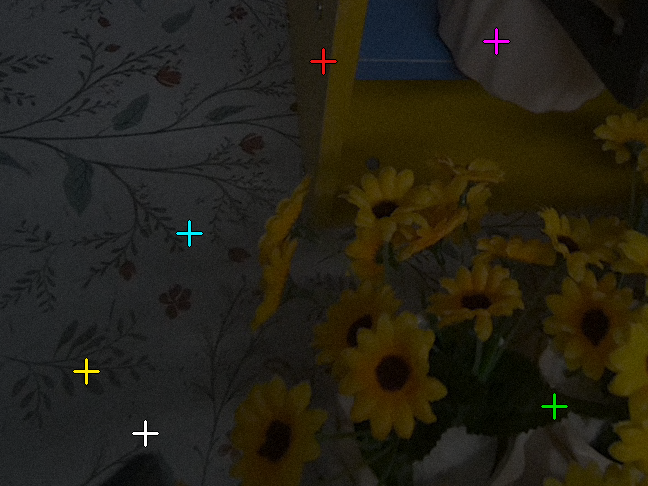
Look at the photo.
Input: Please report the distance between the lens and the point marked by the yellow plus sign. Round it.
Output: 0.35 m
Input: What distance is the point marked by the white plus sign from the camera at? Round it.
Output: 0.34 m
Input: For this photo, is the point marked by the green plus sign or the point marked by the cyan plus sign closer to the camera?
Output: The point marked by the green plus sign
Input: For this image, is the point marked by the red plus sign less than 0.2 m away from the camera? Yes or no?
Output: No
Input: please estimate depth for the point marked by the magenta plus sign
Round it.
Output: 0.24 m
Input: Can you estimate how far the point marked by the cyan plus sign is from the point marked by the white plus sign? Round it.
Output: 0.10 m
